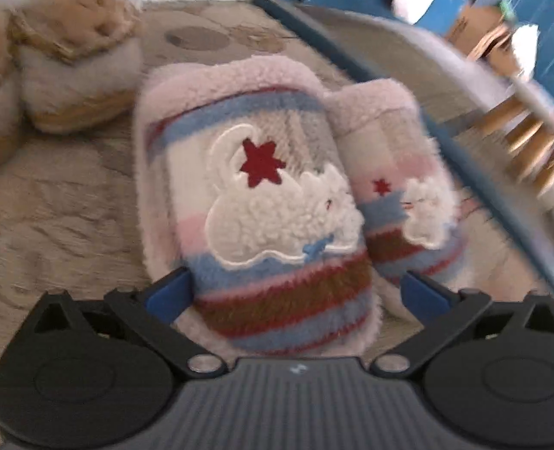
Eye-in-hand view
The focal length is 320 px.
<question>Please estimate how far the spot at column 541, row 13 lies from the spot at column 134, row 331. I need it in cm.</question>
<answer>Around 272.6 centimeters.</answer>
<question>What's the spatial distance between the spot at column 467, row 221 and the spot at column 397, row 4? I need it in cm.</question>
<answer>That's roughly 64.4 centimeters.</answer>
<question>What's the range from the camera to the spot at column 397, row 4? I need it in cm.</question>
<answer>It's roughly 63.1 centimeters from the lens.</answer>
<question>Is the distance from the camera to the spot at column 134, row 331 greater than the distance to the spot at column 315, row 45?</question>
<answer>no</answer>
<question>Quick one: depth of the spot at column 100, row 135? I need it in cm.</question>
<answer>Around 22.1 centimeters.</answer>
<question>what is distance of the spot at column 467, row 221 to the camera
I need it in cm.</question>
<answer>Approximately 32.3 centimeters.</answer>
